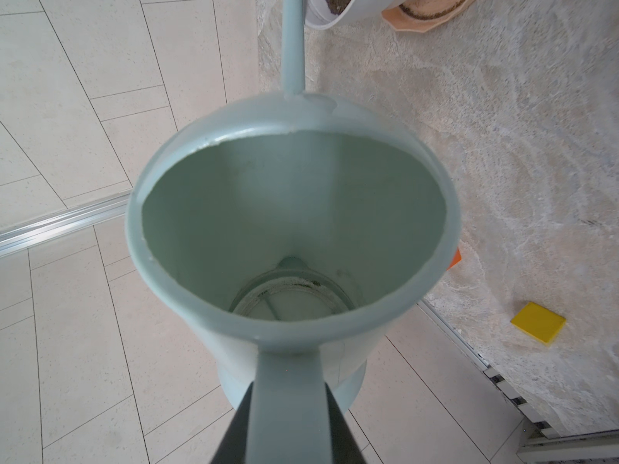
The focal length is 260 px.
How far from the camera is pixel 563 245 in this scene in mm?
244

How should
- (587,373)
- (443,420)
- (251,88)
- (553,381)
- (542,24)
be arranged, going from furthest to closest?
(251,88) → (443,420) → (553,381) → (587,373) → (542,24)

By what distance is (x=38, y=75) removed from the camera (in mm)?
371

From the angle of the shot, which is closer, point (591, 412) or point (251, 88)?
point (591, 412)

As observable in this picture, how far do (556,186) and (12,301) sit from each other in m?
0.74

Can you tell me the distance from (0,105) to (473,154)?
63.9 centimetres

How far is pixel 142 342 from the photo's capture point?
386 mm

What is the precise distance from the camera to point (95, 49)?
39.8cm

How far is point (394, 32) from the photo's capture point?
0.30 m

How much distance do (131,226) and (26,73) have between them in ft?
1.72

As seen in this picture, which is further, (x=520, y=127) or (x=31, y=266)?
(x=31, y=266)

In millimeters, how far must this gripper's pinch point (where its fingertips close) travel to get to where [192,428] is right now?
339

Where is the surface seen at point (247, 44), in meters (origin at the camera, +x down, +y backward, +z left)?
(-0.360, -0.540, 0.130)

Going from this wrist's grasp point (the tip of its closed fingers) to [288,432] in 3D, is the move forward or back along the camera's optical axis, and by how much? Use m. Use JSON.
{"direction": "back", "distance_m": 0.047}

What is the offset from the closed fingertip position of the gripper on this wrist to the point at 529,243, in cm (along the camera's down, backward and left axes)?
(-4.4, -17.1, -21.6)

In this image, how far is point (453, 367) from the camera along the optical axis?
1.335 feet

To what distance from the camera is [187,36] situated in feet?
1.54

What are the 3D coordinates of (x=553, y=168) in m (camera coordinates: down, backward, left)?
(-0.049, -0.232, -0.200)

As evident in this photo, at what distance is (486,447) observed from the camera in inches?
13.77

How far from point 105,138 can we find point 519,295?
26.47 inches

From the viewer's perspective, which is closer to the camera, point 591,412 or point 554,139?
point 554,139

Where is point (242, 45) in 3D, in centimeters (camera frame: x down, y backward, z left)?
(-35.4, -53.5, 13.9)

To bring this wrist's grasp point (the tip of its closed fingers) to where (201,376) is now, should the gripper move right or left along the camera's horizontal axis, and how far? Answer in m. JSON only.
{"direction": "left", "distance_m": 0.155}

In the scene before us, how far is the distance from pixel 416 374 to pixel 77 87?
0.69m

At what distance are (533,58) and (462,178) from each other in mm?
103

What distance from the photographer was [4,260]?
1.448 ft

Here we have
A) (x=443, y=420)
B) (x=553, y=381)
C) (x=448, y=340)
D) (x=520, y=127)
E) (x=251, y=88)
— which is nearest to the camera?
(x=520, y=127)
